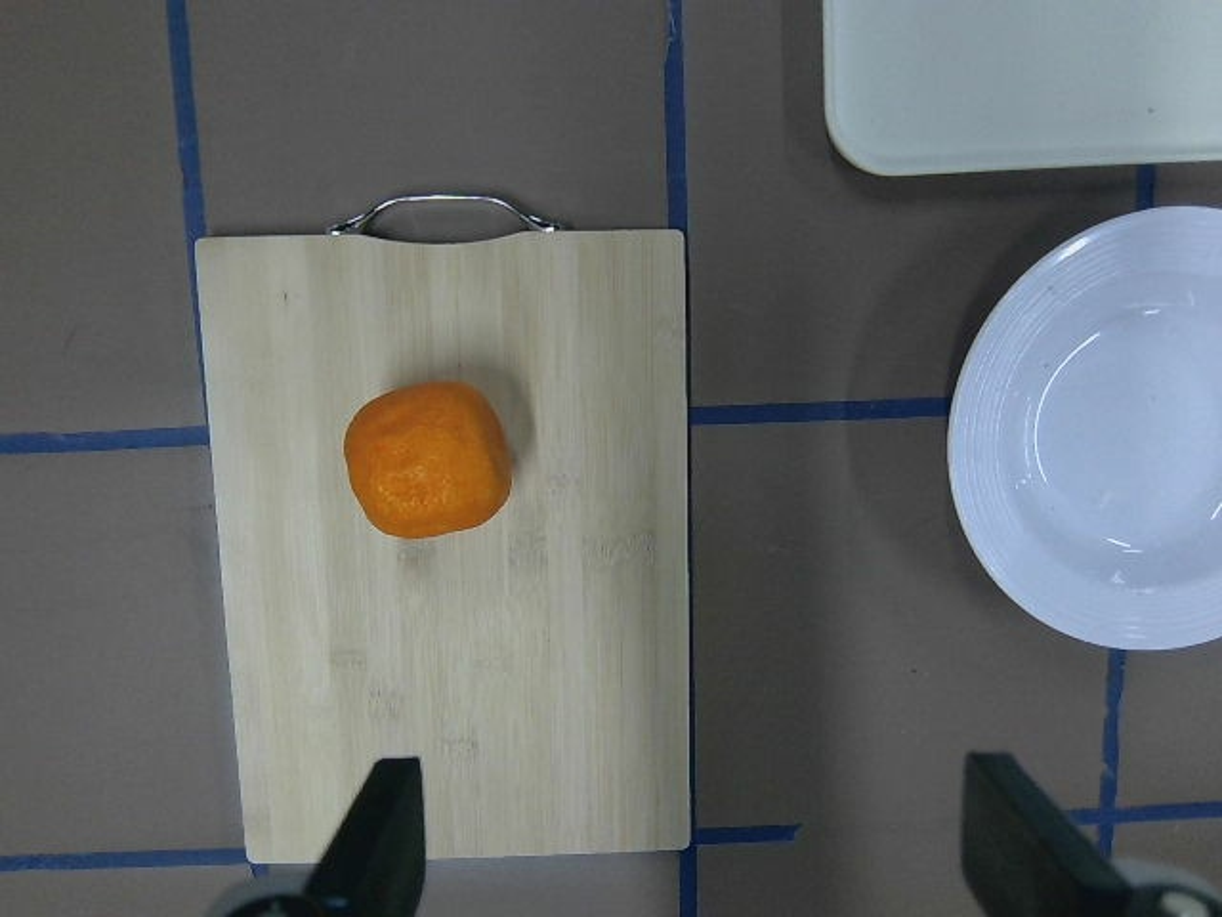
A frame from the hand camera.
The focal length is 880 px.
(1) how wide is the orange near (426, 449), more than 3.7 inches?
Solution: No.
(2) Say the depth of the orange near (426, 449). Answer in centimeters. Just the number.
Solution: 39.4
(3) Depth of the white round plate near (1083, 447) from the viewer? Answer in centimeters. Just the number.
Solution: 46.0
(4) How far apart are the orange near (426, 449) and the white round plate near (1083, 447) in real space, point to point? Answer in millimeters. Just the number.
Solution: 334
